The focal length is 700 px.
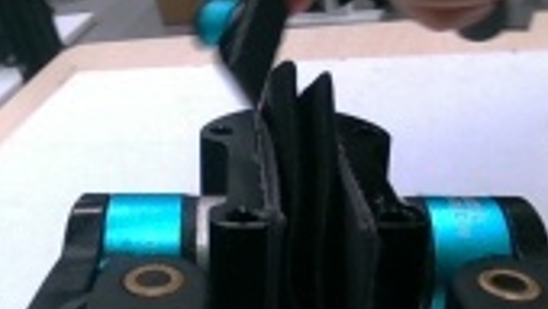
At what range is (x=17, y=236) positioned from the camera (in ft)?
1.418

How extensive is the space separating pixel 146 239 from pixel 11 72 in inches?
92.35

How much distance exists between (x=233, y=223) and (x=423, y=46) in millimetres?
511

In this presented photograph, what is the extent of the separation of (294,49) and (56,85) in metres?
0.237

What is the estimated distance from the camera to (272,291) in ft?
0.278

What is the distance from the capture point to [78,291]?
0.078 meters

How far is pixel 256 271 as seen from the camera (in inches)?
3.29

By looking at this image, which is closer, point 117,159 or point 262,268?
point 262,268

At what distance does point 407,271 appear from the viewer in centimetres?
8.5

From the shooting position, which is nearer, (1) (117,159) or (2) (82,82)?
(1) (117,159)

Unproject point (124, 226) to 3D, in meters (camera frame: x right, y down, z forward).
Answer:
(-0.019, 0.009, 0.087)

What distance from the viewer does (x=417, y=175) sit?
42.0 centimetres

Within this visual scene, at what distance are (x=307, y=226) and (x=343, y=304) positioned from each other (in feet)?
0.037

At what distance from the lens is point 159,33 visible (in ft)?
7.732

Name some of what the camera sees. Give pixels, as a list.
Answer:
- black bow tie (323, 252)

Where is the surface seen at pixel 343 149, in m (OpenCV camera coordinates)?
(0.010, -0.001, 0.104)

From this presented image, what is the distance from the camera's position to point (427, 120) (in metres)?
0.469
